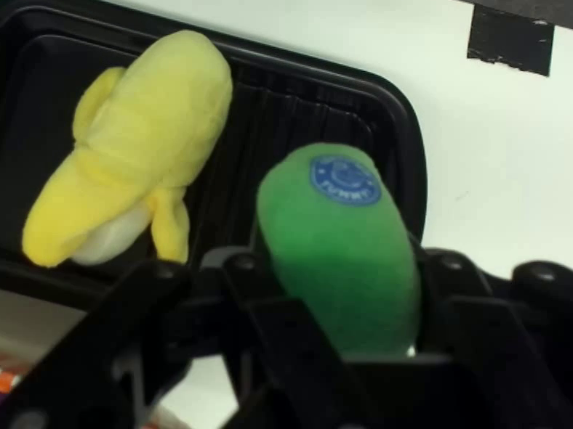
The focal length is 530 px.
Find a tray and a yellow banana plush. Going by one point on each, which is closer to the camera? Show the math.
Tray: at (49, 35), depth ≈ 30.3 cm
Yellow banana plush: at (152, 108), depth ≈ 24.0 cm
Comparison: 24.0 < 30.3
Closer to the camera: yellow banana plush
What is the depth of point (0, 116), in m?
0.296
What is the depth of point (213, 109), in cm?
24.9
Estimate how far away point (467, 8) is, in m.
0.320
